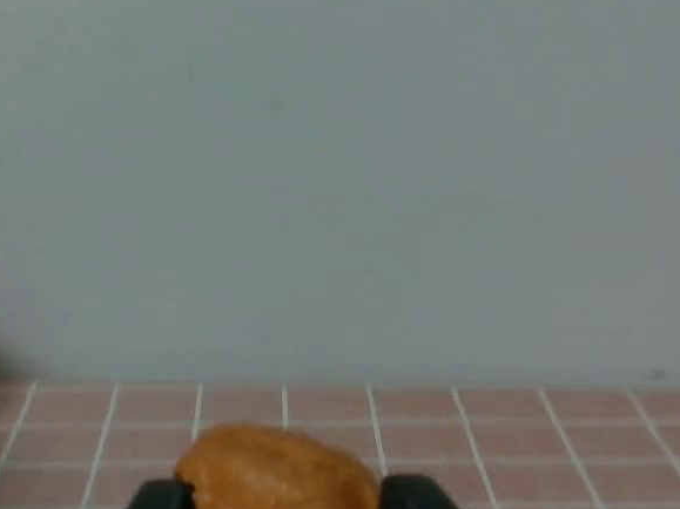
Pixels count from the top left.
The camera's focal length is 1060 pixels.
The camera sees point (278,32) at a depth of 0.552 m.
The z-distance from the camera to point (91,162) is 0.573 m.
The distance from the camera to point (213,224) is 0.586 m.
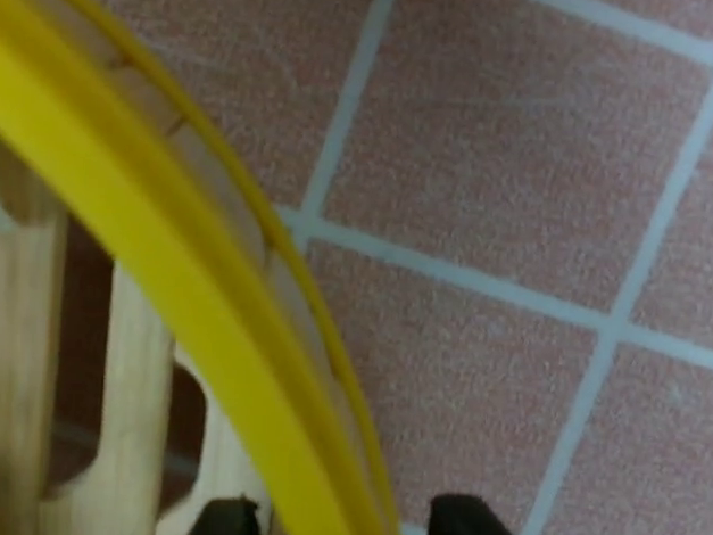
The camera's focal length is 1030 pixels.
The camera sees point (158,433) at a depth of 0.122 m.
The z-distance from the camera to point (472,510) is 0.110 m.
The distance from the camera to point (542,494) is 0.156 m.
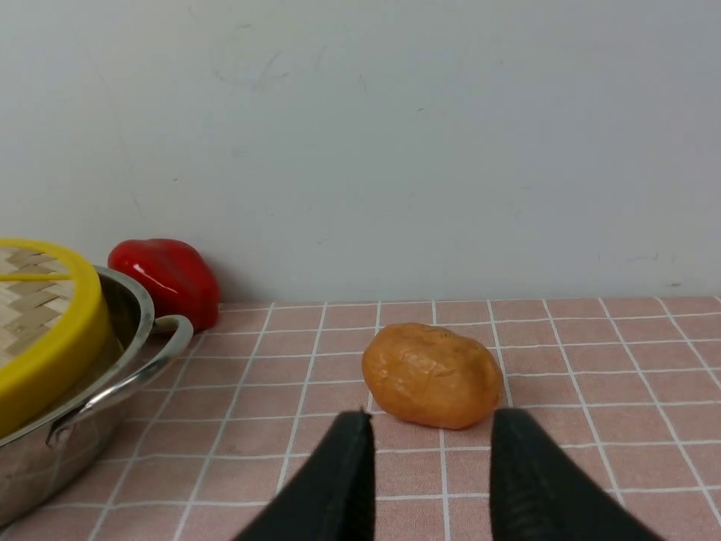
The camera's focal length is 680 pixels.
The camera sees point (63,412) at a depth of 0.361 m.
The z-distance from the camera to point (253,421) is 0.459 m.
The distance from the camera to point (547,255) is 0.583 m.
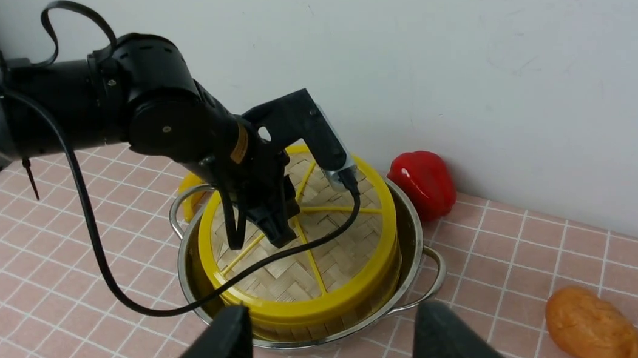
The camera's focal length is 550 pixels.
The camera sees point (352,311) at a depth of 0.558 m.
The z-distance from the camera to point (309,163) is 0.665 m.
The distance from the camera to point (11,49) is 1.084 m.
